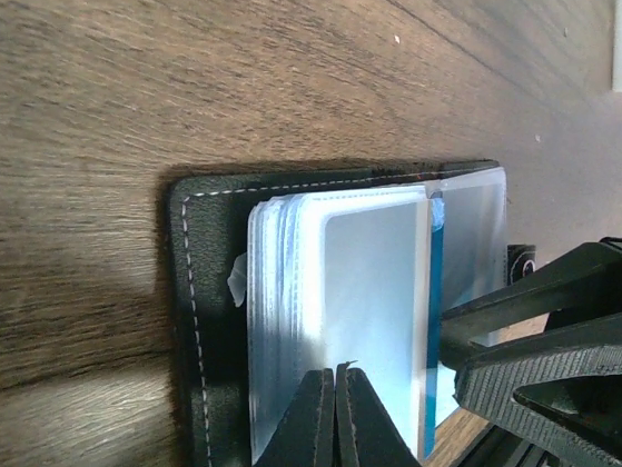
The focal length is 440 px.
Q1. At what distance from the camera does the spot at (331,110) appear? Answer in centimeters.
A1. 10.7 cm

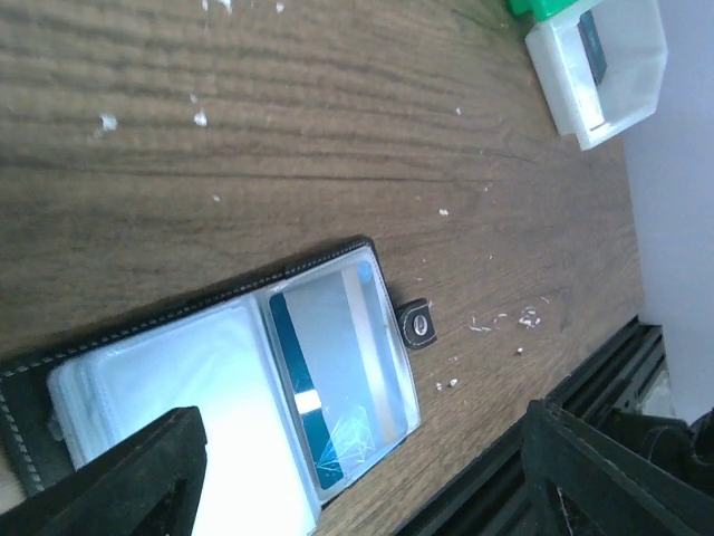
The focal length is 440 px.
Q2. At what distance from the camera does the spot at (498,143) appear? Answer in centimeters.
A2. 33.8 cm

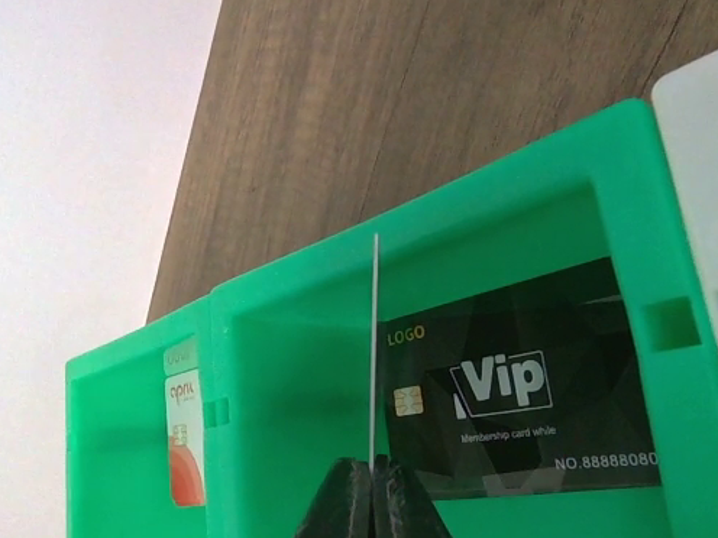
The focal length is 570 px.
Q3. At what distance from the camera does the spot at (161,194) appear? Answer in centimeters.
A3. 35.2 cm

